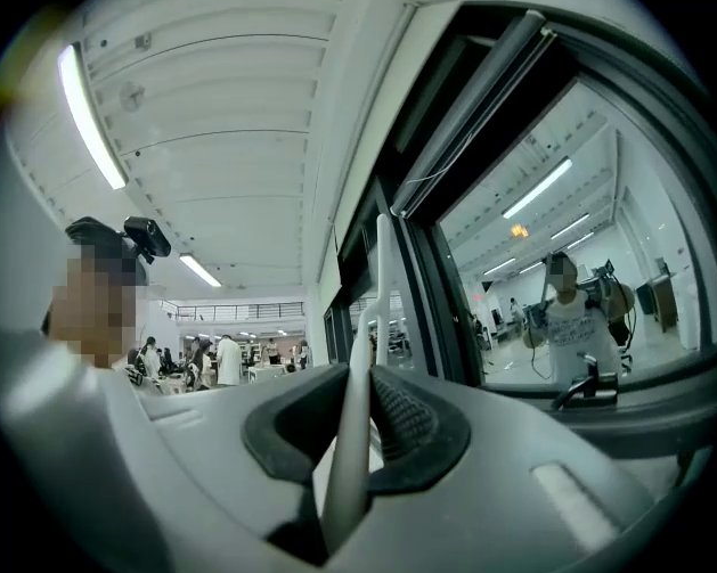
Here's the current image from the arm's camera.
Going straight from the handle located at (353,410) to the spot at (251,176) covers two hundred five centimetres.
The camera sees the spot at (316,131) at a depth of one hundred twelve centimetres.
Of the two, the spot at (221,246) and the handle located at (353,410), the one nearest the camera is the handle located at (353,410).
